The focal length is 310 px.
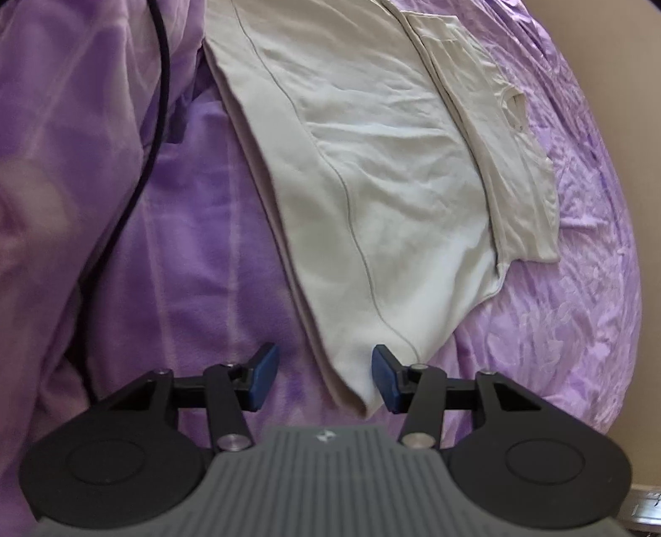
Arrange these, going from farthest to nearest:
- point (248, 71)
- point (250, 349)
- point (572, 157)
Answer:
1. point (572, 157)
2. point (248, 71)
3. point (250, 349)

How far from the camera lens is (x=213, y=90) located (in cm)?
19.2

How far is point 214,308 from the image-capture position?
15.1 centimetres

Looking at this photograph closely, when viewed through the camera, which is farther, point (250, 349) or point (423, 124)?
point (423, 124)

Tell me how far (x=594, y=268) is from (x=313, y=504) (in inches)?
32.13

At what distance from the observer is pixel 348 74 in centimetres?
31.8

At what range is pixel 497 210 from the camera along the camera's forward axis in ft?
1.354

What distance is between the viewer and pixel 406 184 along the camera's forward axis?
12.50 inches

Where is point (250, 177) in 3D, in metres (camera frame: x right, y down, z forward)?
(-0.048, -0.054, 0.179)

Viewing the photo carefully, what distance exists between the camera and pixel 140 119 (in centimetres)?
12.1

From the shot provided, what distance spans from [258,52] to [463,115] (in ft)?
1.059

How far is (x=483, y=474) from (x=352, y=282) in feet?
0.500

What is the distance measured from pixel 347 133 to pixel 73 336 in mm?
253

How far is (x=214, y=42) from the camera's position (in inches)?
7.82

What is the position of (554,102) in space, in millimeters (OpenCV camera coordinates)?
(632, -474, 625)

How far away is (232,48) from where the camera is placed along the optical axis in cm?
21.0

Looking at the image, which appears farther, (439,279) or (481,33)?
(481,33)

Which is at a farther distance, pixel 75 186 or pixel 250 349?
pixel 250 349

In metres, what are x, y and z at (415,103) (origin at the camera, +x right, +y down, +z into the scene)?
(0.111, -0.216, 0.358)

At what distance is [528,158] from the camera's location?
0.487 meters

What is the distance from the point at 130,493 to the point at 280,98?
234 mm

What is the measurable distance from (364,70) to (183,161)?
0.894 ft

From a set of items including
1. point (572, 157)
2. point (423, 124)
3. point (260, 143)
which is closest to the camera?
point (260, 143)
